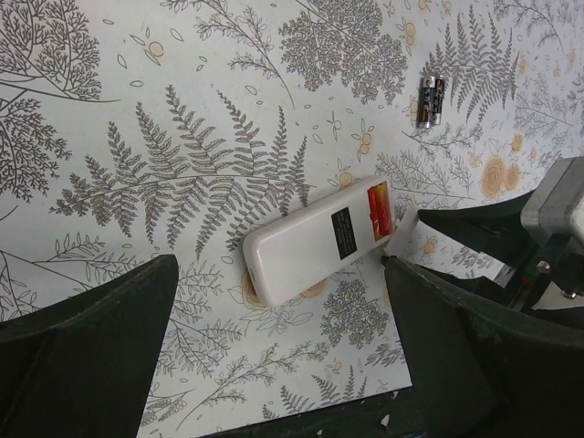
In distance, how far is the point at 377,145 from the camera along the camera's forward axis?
0.287m

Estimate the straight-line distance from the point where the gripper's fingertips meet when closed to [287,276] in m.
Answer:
0.090

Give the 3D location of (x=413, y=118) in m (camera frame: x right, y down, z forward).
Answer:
(0.110, -0.089, 0.303)

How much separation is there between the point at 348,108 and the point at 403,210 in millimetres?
109

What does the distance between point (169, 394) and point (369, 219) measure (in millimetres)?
185

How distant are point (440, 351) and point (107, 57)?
195 mm

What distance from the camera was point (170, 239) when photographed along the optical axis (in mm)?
212

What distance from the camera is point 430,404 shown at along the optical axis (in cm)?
10.6

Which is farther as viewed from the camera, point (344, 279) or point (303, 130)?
point (344, 279)

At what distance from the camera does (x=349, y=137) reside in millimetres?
270

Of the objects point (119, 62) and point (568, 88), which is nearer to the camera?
point (119, 62)

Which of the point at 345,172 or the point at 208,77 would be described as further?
the point at 345,172

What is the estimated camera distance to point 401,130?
299 mm

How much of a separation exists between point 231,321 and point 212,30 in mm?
182

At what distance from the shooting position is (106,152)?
0.186 meters

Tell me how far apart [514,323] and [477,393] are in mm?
18

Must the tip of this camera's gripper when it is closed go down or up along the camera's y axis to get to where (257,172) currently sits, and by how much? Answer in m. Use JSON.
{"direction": "up", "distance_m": 0.051}

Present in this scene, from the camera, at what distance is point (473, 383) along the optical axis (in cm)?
8.2

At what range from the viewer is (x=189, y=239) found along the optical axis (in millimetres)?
218

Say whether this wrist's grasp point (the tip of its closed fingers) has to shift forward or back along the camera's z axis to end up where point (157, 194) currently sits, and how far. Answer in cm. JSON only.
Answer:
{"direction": "forward", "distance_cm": 5.4}

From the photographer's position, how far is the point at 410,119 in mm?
301

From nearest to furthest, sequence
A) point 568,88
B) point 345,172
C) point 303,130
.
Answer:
1. point 303,130
2. point 345,172
3. point 568,88

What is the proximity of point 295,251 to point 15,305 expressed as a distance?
0.510 feet

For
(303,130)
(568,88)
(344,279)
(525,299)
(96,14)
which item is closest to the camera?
(96,14)

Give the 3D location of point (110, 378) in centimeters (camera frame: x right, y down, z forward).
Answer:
(-4.7, 4.2, 9.5)

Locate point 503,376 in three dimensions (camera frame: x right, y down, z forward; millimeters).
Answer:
(44, 31, 71)

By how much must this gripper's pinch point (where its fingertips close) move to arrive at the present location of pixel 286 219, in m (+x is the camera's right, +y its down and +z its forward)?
(0.002, -0.020, 0.086)
